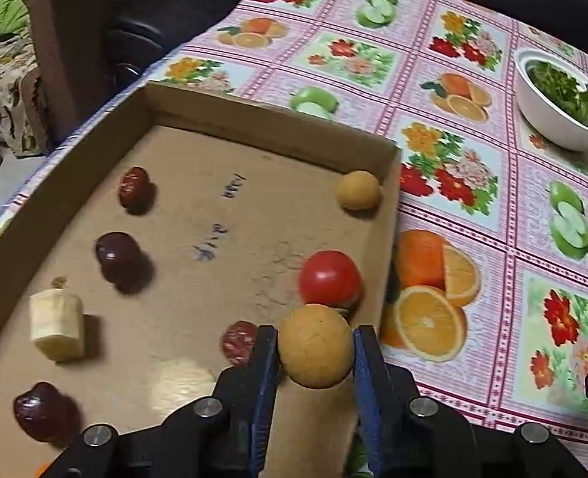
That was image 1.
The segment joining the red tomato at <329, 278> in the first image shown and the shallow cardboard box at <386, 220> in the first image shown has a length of 5.1 cm.
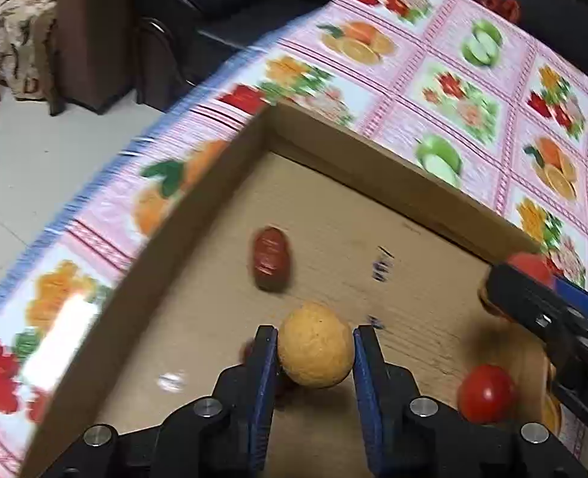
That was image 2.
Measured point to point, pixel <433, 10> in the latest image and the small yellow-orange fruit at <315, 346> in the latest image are 43.3 cm apart.
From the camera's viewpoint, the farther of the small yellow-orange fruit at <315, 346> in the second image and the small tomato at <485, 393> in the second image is the small tomato.
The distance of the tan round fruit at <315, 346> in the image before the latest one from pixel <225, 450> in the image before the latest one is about 4.5 cm.
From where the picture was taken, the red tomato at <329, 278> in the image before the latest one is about 18.1 cm away.
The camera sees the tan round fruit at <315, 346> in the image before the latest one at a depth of 10.7 cm.
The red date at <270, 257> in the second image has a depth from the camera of 17.9 cm.
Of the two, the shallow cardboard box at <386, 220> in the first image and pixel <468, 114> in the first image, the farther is pixel <468, 114> in the first image.
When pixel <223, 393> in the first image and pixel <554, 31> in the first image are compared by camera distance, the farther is pixel <554, 31> in the first image.
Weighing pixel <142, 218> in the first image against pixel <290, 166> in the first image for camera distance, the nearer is pixel <142, 218> in the first image.
